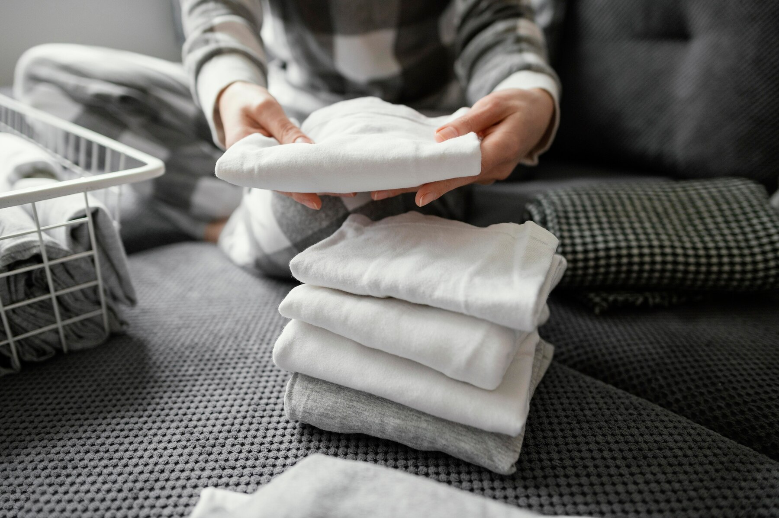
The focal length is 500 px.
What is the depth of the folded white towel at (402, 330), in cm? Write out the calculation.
Edge pixels: (286, 294), (510, 362)
Physical size ≈ 18.9 cm
Size in the image = sqrt((510 - 286)^2 + (362 - 294)^2) = 234 px
Distance = focal length * physical size / size in the image = 500 * 18.9 / 234 = 40.4 cm
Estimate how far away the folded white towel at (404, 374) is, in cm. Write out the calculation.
Edge pixels: (274, 363), (531, 376)
Physical size ≈ 21.7 cm
Size in the image = sqrt((531 - 274)^2 + (376 - 363)^2) = 257 px
Distance = focal length * physical size / size in the image = 500 * 21.7 / 257 = 42.2 cm
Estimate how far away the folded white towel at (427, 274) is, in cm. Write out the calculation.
Edge pixels: (294, 257), (543, 311)
Physical size ≈ 22.2 cm
Size in the image = sqrt((543 - 294)^2 + (311 - 257)^2) = 255 px
Distance = focal length * physical size / size in the image = 500 * 22.2 / 255 = 43.5 cm
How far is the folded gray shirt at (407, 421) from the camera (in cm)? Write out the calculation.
Edge pixels: (290, 377), (524, 435)
Physical size ≈ 20.9 cm
Size in the image = sqrt((524 - 290)^2 + (435 - 377)^2) = 241 px
Distance = focal length * physical size / size in the image = 500 * 20.9 / 241 = 43.4 cm
